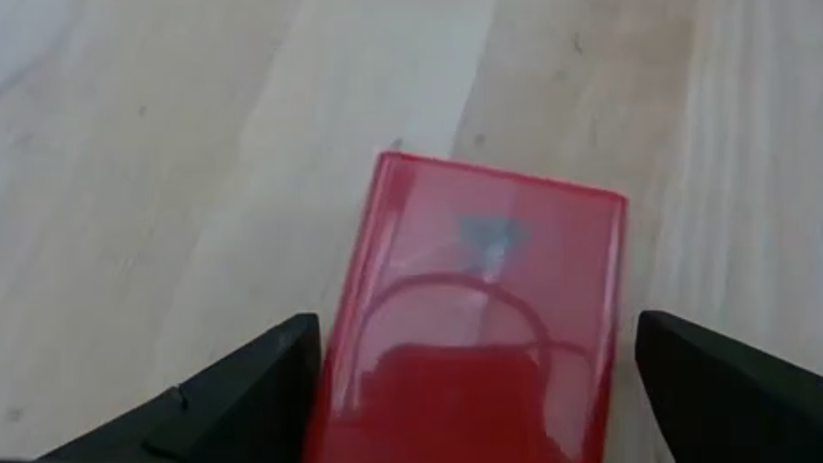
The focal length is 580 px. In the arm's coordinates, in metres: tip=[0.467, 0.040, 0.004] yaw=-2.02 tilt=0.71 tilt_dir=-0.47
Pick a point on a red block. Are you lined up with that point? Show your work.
Red block: at (470, 332)
Going straight down, the gripper lands at: (476, 332)
Gap right in the picture ≈ -0.003 m
Gap up in the picture ≈ -0.005 m
Picture right, in the arm's axes = (cos(yaw), sin(yaw)) = (cos(-2.02), sin(-2.02)) = (-0.434, -0.901)
Picture up, in the arm's axes = (-sin(yaw), cos(yaw)) = (0.901, -0.434)
Move = gap right × picture right + gap up × picture up = -0.003 × (-0.434, -0.901) + (-0.005) × (0.901, -0.434) = (-0.003, 0.005) m
New position = tip + move = (0.467, 0.040) + (-0.003, 0.005) = (0.464, 0.045) m
Distance to move = √((-0.003)² + 0.005²) = 0.006 m
Lined up (within 0.02 m)? 0.006 < 0.02, so yes
